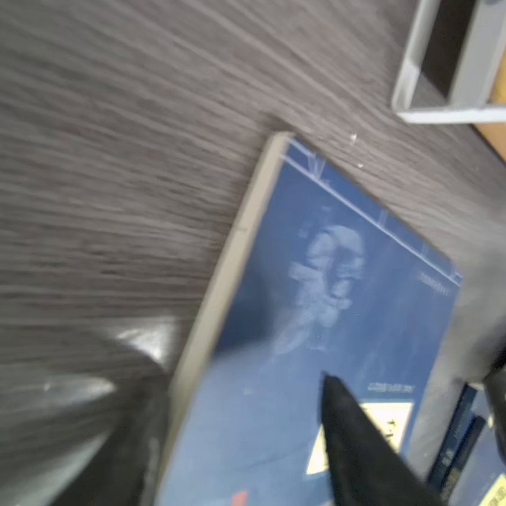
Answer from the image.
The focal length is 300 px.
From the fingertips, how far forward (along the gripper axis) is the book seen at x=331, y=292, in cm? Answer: 3.3 centimeters from the fingertips.
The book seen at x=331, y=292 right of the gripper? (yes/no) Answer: yes
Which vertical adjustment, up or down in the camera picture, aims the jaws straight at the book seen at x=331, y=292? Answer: Go up to aim at the book seen at x=331, y=292.
